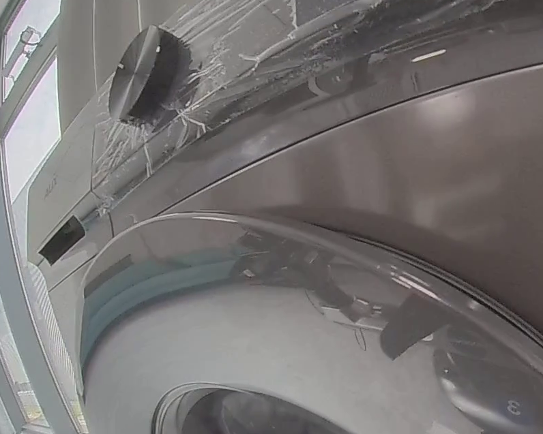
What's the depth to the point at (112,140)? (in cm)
25.4 cm

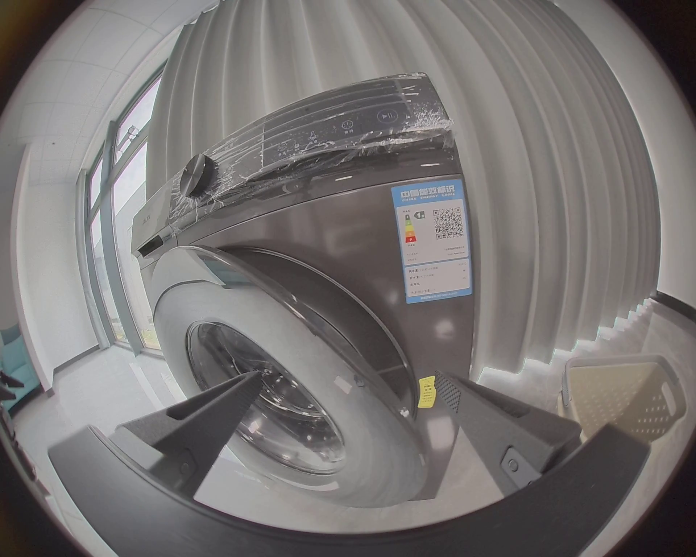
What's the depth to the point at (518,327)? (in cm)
57.5 cm

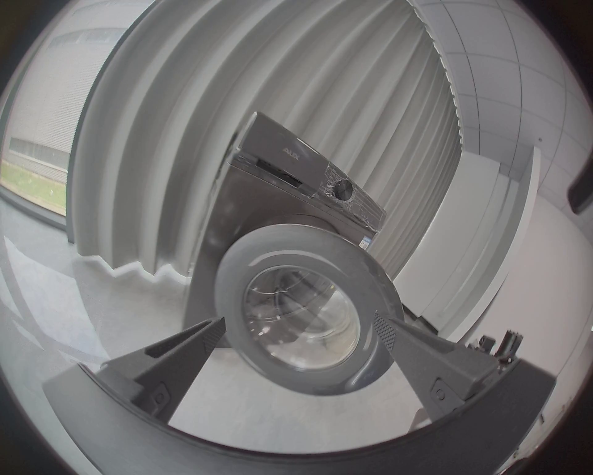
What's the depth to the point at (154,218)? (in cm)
56.8 cm

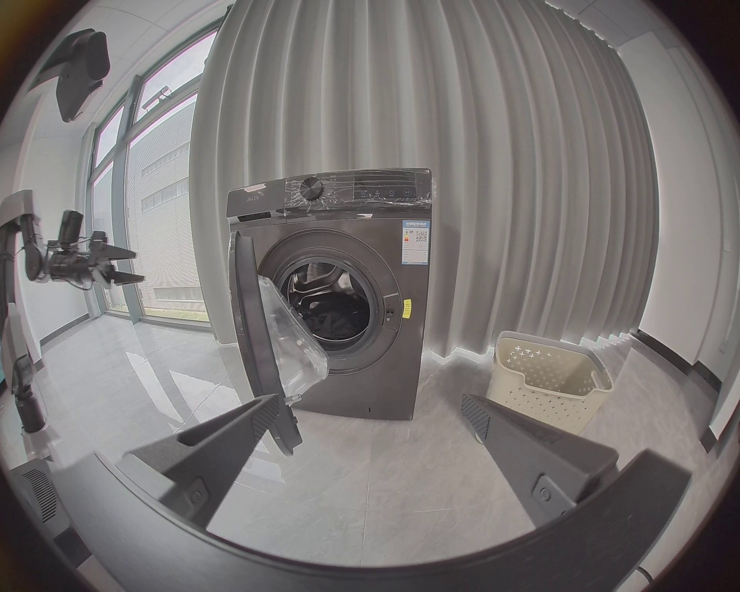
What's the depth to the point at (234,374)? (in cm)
91.8 cm

